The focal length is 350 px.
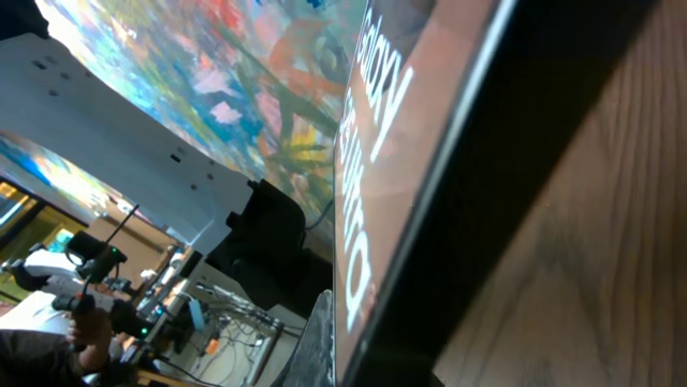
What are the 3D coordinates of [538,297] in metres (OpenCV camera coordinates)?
(0.129, 0.069, 0.226)

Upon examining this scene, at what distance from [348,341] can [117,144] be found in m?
0.260

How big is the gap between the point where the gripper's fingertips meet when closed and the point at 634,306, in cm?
18.0

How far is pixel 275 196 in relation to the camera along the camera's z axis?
1.070 ft

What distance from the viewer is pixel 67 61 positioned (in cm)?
25.4

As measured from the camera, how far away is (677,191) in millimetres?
198

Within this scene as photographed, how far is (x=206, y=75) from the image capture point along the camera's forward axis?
113.8 centimetres

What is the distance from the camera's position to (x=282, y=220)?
0.325 meters

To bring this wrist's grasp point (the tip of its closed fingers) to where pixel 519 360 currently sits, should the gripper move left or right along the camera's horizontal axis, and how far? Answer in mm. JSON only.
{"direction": "right", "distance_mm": 110}

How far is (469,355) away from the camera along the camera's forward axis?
24.1 cm

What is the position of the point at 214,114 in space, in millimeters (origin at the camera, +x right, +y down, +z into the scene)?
(-472, -289, 1300)

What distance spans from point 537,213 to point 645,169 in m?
0.071

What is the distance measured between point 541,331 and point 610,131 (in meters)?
0.160

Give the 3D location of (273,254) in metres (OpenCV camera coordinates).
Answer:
(-0.060, 0.056, 0.314)

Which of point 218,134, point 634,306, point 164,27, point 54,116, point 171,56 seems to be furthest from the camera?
point 218,134

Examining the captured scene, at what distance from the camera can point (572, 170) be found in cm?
26.6

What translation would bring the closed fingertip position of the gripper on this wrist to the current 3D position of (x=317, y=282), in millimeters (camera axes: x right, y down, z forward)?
(-22, 53, 246)

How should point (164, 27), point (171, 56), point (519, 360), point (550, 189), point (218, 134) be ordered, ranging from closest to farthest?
point (519, 360), point (550, 189), point (164, 27), point (171, 56), point (218, 134)

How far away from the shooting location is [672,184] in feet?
0.668

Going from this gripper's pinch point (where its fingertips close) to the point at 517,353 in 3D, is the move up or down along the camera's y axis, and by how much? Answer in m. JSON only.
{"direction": "down", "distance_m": 0.066}

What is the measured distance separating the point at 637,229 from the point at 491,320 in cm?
10.5

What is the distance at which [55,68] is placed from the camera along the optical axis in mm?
246

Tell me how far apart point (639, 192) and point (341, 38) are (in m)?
0.734

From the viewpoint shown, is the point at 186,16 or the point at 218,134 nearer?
the point at 186,16

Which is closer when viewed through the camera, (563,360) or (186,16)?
(563,360)

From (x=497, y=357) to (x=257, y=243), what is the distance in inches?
8.01

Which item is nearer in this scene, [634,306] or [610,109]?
[634,306]
